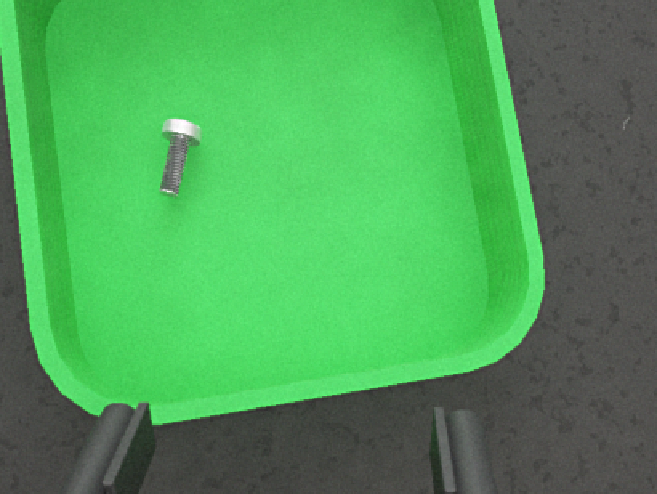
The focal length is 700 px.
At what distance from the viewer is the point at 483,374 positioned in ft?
0.710

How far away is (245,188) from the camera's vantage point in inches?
8.44

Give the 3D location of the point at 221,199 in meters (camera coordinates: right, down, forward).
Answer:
(-0.032, -0.014, 0.213)

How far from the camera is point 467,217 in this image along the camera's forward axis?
222 millimetres

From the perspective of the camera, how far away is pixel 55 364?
16.8cm

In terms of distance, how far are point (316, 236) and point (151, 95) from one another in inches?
2.59

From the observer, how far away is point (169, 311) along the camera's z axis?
0.670 ft

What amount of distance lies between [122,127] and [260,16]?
5.6 centimetres

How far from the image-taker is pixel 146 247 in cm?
20.7

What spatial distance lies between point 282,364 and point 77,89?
0.336ft

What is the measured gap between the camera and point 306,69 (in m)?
0.224

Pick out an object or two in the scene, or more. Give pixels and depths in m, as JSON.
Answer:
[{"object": "tray", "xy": [295, 166], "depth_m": 0.218}, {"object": "bolt", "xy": [177, 153], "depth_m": 0.205}]

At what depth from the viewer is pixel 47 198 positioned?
0.614ft

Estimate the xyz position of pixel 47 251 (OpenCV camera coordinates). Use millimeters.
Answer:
(-71, 1, 178)
